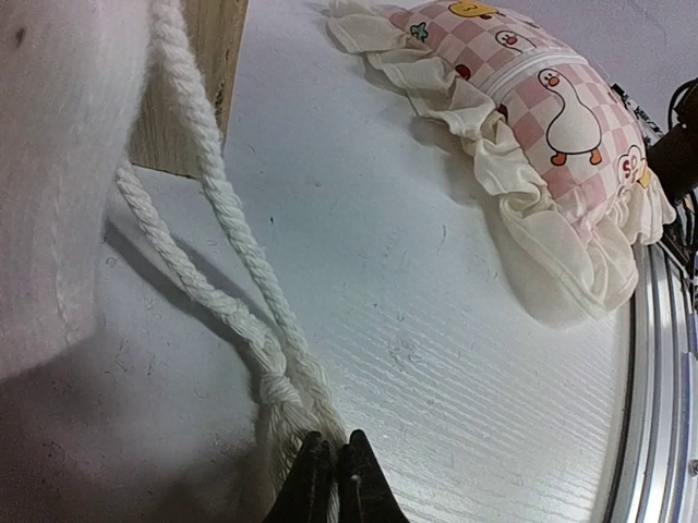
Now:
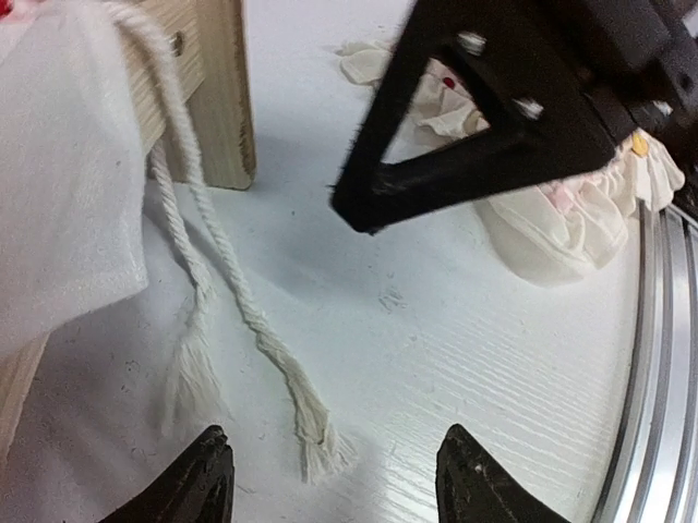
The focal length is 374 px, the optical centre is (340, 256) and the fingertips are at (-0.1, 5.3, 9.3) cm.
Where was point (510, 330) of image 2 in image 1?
[526, 383]
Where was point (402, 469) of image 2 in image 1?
out of view
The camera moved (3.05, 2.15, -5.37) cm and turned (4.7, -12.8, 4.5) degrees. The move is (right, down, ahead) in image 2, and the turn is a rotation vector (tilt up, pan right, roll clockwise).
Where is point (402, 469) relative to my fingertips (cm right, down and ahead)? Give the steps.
Match in image 1: out of view, so can't triangulate
Estimated depth ≈ 13.2 cm
Right of the camera ≈ 2.5 cm
Down from the camera ≈ 8.6 cm
From the fingertips = (right, down, depth) − fingertips = (2.5, 8.6, 13.2) − (-0.1, 5.3, 9.3) = (2.6, 3.3, 3.9) cm
Would closing now pinch that exact spot? no
